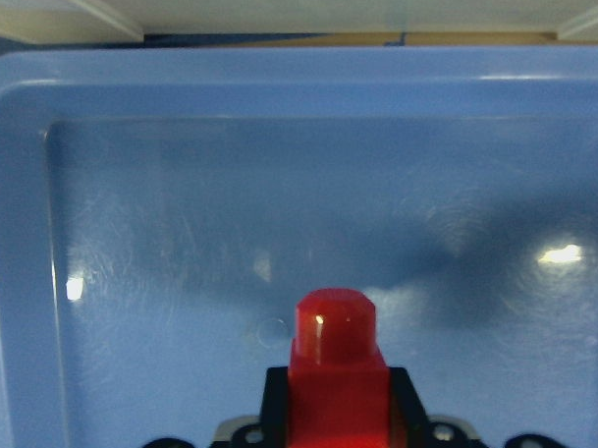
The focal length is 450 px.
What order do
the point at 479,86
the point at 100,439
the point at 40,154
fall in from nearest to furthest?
the point at 479,86
the point at 40,154
the point at 100,439

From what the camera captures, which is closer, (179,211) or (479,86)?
(479,86)

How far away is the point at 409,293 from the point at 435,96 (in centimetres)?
9.5

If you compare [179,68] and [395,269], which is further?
[395,269]

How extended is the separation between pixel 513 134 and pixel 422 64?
62mm

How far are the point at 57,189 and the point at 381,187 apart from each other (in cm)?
16.0

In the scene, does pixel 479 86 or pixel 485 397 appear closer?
pixel 479 86

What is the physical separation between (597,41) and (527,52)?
2.27 inches

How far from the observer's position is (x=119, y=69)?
0.631 feet

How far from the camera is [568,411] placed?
231 millimetres

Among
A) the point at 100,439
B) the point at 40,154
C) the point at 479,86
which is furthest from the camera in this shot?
the point at 100,439

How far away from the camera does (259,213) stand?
22.5cm

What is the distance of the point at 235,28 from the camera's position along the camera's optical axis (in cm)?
21.6

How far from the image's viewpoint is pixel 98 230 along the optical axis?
23.0 centimetres

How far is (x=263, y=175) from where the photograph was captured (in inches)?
8.77

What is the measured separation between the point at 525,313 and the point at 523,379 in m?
0.035

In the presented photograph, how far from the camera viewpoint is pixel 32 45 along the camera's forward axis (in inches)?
8.94

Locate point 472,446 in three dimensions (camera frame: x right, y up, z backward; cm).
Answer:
(4.2, -5.4, -10.9)

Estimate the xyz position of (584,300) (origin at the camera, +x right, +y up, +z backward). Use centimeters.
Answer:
(14.2, -3.8, -22.3)

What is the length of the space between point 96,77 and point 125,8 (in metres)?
0.034

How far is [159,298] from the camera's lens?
0.234 metres

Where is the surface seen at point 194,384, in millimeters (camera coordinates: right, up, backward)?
(-55, -84, -239)

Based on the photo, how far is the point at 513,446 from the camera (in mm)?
105
